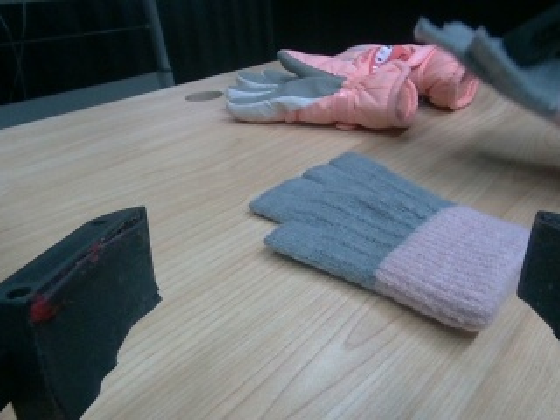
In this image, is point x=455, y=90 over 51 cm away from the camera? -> no
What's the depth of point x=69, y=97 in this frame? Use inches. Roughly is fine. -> 60 in
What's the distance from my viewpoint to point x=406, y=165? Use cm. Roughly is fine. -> 29 cm
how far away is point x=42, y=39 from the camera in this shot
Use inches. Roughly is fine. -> 56 in
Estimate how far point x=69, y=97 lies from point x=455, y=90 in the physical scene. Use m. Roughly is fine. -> 1.57 m
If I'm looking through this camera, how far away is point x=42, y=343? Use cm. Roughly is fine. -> 6 cm
